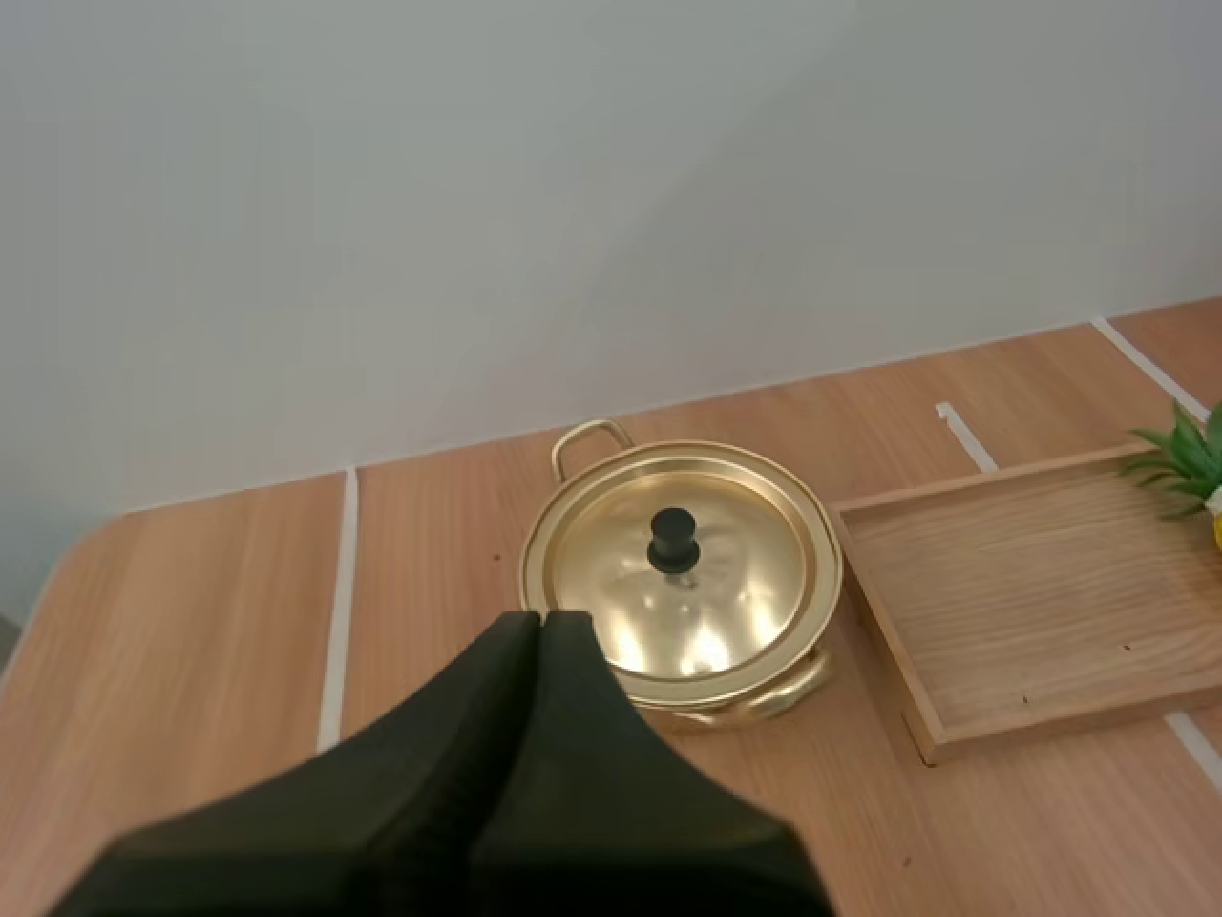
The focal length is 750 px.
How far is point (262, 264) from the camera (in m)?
0.45
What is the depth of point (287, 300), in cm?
46.8
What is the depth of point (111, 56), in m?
0.36
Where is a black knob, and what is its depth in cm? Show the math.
Location: (673, 549)
Opposite edges: (674, 509), (674, 574)
Size in the image = 574 - 509 = 65 px
Physical size ≈ 3.4 cm
Depth = focal length * physical size / size in the image = 750 * 3.4 / 65 = 39.2 cm
